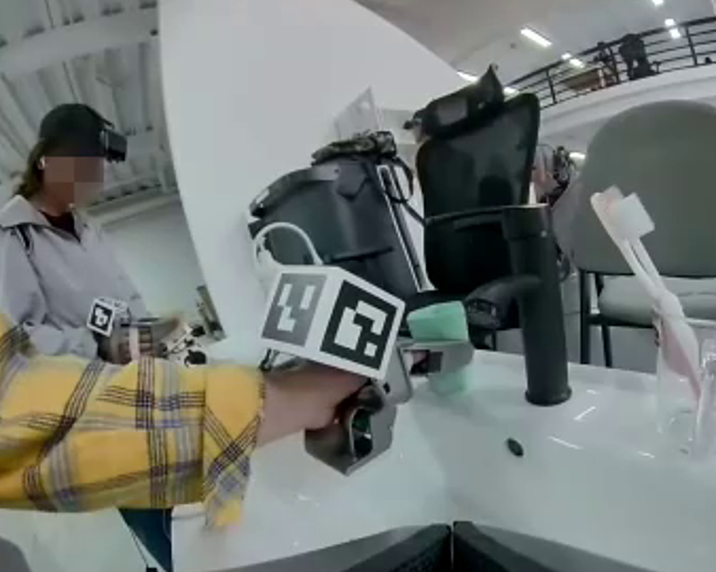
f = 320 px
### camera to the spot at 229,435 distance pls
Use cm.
21.8 cm

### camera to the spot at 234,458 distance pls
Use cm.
21.8 cm

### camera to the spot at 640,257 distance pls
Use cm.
13.6 cm

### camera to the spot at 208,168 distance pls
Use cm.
171.0 cm

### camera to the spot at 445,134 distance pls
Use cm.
111.6 cm

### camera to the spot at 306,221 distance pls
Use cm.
129.6 cm

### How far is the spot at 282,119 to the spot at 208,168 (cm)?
71.3 cm

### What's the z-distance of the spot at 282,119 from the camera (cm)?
217.3 cm

